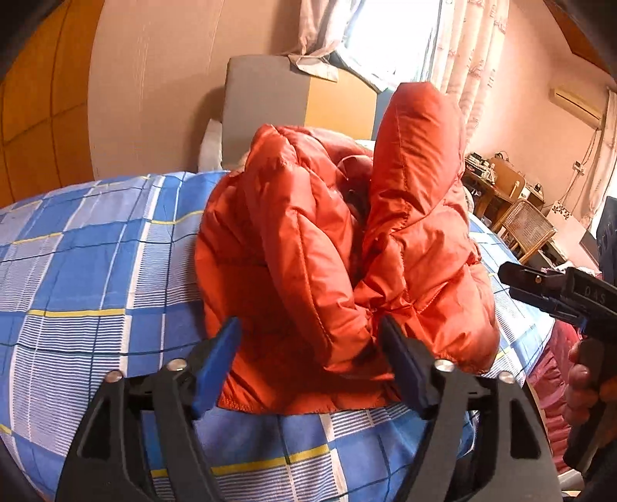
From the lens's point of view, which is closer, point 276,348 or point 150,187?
point 276,348

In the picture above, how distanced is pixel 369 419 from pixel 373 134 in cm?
124.4

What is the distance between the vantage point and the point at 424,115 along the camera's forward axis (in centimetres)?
15.0

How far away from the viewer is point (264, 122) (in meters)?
0.886

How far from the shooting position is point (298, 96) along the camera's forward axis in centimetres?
87.6

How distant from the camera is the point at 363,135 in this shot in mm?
1070

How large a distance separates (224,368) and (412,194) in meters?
0.154

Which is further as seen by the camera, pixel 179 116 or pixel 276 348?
pixel 179 116

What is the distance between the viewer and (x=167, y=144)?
3.467 feet

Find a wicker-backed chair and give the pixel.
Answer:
(528,228)

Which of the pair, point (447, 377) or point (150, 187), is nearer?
point (447, 377)

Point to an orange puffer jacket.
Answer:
(339, 247)

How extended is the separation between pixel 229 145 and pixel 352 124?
1.938 ft

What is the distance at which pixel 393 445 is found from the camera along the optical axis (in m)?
0.136

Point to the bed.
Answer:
(89,270)

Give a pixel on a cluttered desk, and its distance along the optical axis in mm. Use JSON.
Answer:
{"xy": [490, 173], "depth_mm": 1528}

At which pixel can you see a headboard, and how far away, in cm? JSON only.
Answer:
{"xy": [269, 96], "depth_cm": 83.8}

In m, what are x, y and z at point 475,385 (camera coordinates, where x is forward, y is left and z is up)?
(0.061, -0.060, -0.046)

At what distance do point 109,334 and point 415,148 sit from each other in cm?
30.4

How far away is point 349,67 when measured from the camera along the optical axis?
900 millimetres

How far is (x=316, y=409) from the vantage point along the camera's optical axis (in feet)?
0.499

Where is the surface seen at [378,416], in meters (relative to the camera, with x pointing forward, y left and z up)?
(0.156, -0.057, -0.128)
